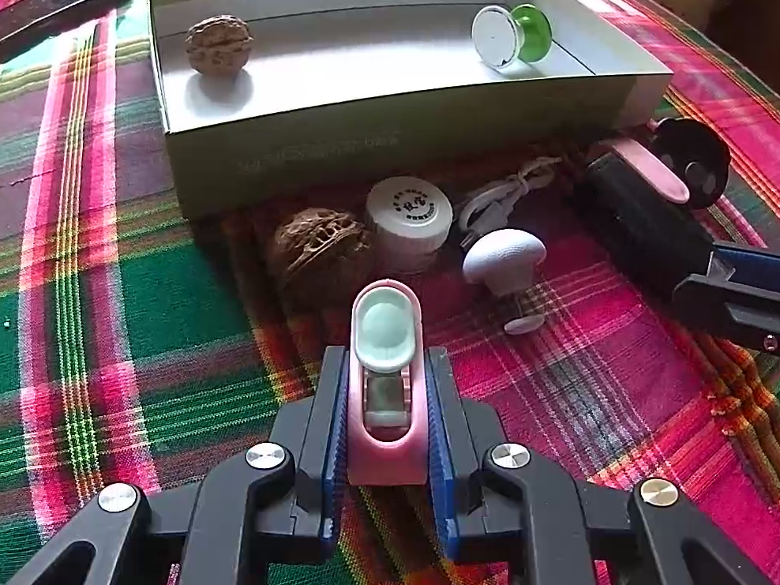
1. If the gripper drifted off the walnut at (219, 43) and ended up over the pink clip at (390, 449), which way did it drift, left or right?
Right
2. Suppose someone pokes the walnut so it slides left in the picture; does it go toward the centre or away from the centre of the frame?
Away from the centre
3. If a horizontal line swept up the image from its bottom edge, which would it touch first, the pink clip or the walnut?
The pink clip
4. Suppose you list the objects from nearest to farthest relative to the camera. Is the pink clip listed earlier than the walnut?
Yes
